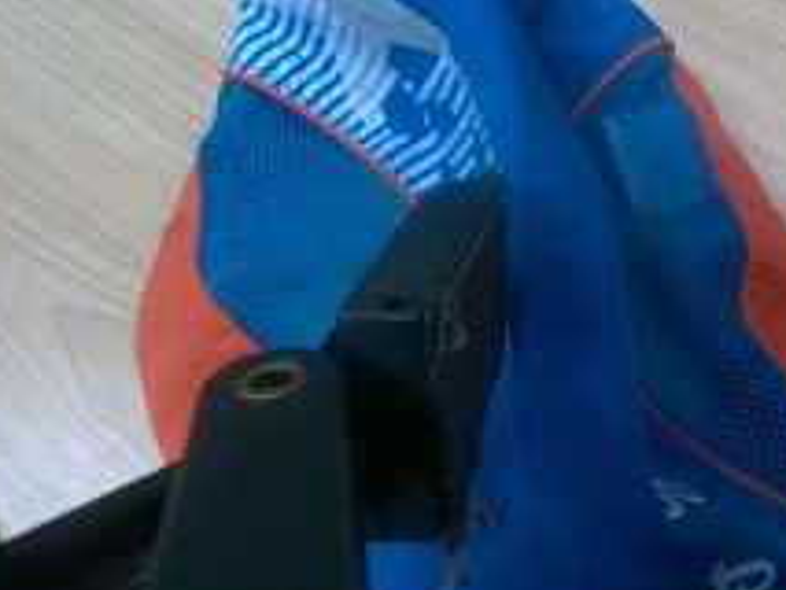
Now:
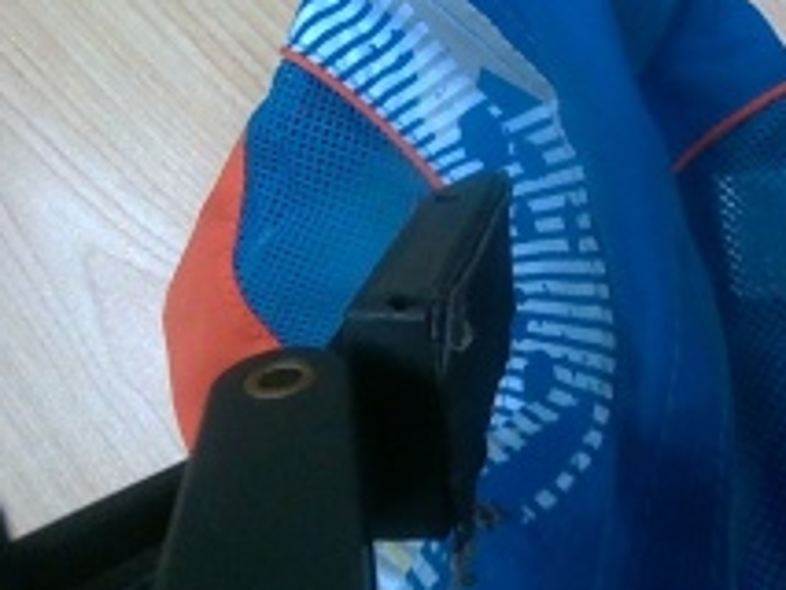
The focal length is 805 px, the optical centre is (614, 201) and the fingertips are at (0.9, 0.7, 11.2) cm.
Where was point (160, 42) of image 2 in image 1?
[113, 124]
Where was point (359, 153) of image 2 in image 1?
[300, 146]
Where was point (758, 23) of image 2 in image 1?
[622, 1]
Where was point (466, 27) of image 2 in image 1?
[368, 4]
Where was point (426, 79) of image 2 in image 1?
[349, 75]
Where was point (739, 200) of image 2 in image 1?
[626, 133]
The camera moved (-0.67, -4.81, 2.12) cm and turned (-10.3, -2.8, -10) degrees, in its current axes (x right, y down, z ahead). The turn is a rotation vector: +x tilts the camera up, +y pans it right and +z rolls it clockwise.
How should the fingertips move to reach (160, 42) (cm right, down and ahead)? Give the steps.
In image 1: (113, 124)
Lens distortion: small
With the camera's turn undone = (113, 124) rotated by (10.3, 2.8, 10) degrees = (179, -106)
Disparity in y = -106 − 42 = -148 px
Pixels from centre = -106 − 201 = -307 px
Depth = (focal length × move down − pixels from centre × move ahead) / disparity = (805 × (-4.81) − (-307) × 2.12) / (-148) = (-3872.05 − (-650.84)) / (-148) = -3221.21 / (-148) = 21.8 cm
Right of the camera = (x − centre x) × depth / focal length = (160 − 614) × 21.8 / 805 = -12.3 cm
Down from the camera = (y − centre y) × depth / focal length = (42 − 201) × 21.8 / 805 = -4.3 cm
From the fingertips = (right, down, depth) − fingertips = (-12.3, -4.3, 21.8) − (0.9, 0.7, 11.2) = (-13.2, -5.0, 10.6) cm
If I closed now, would that point be between the fingertips? no
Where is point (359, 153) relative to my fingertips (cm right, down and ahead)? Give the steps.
In image 1: (300, 146)
Lens distortion: small
With the camera's turn undone = (300, 146) rotated by (10.3, 2.8, 10) degrees = (362, -52)
Disparity in y = -52 − 153 = -205 px
Pixels from centre = -52 − 201 = -253 px
Depth = (focal length × move down − pixels from centre × move ahead) / disparity = (805 × (-4.81) − (-253) × 2.12) / (-205) = (-3872.05 − (-536.36)) / (-205) = -3335.69 / (-205) = 16.3 cm
Right of the camera = (x − centre x) × depth / focal length = (359 − 614) × 16.3 / 805 = -5.2 cm
Down from the camera = (y − centre y) × depth / focal length = (153 − 201) × 16.3 / 805 = -1.0 cm
From the fingertips = (right, down, depth) − fingertips = (-5.2, -1.0, 16.3) − (0.9, 0.7, 11.2) = (-6.1, -1.7, 5.1) cm
If I closed now, would that point be between the fingertips? no
